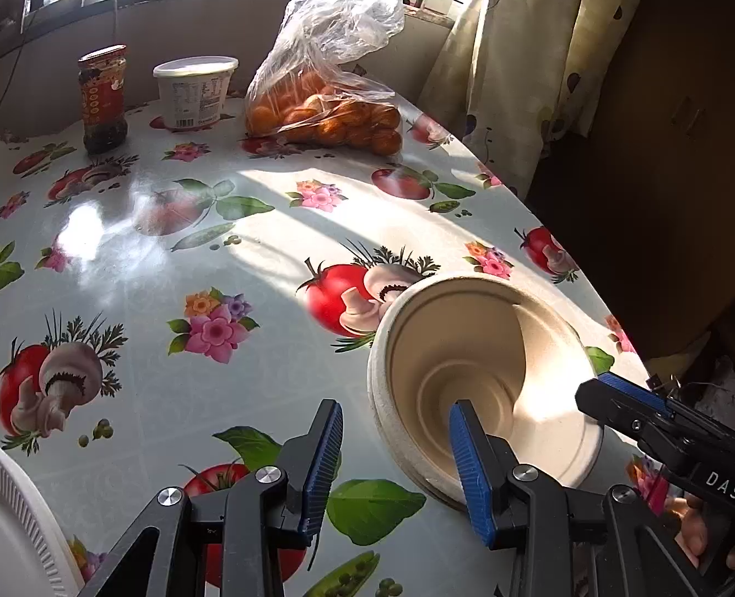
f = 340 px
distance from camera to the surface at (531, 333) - 175 millimetres.
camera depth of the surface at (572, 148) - 799 millimetres.
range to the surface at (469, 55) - 560 millimetres.
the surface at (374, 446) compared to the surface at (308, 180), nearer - The surface at (374, 446).
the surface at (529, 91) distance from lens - 461 millimetres.
